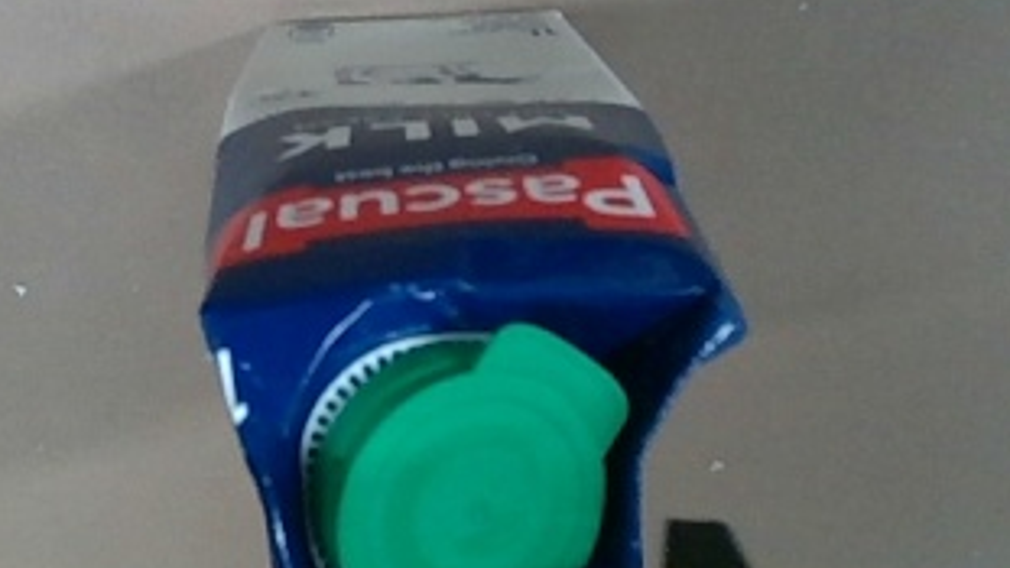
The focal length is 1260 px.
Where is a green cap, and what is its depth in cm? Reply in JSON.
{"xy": [456, 475], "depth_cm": 12.7}
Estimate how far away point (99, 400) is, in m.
0.34
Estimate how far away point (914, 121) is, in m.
0.33
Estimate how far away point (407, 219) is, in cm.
14.6
